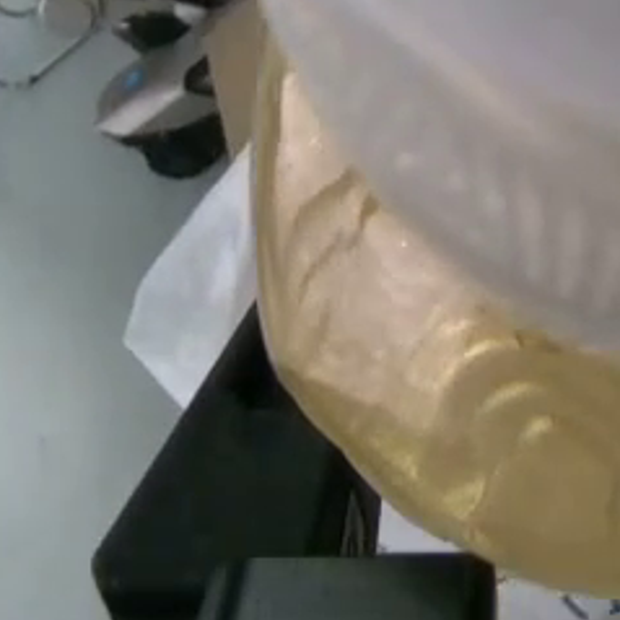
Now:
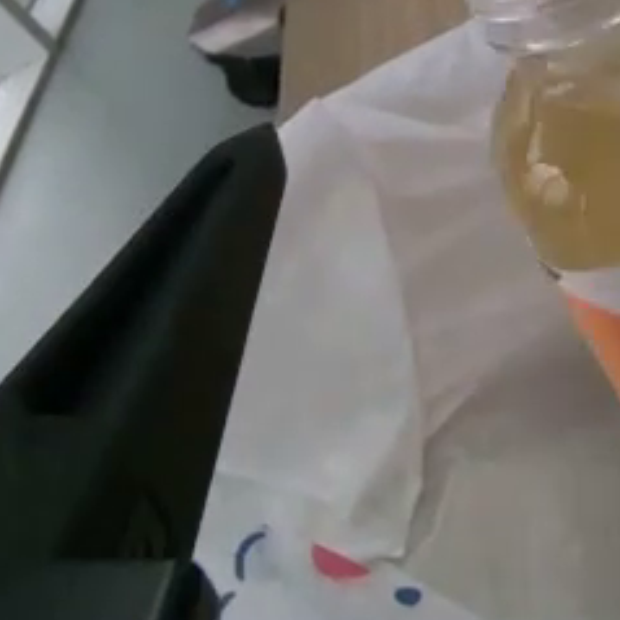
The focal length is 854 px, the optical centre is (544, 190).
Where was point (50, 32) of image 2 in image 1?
out of view
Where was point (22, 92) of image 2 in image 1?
out of view
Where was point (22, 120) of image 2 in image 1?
out of view
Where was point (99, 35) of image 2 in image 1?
out of view
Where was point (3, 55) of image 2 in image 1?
out of view
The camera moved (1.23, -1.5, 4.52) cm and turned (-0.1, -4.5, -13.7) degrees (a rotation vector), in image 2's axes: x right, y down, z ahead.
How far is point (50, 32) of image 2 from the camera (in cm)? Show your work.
In image 1: out of view, so can't triangulate
Depth ≈ 252.1 cm
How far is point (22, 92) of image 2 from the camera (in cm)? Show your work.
In image 1: out of view, so can't triangulate
Depth ≈ 241.0 cm
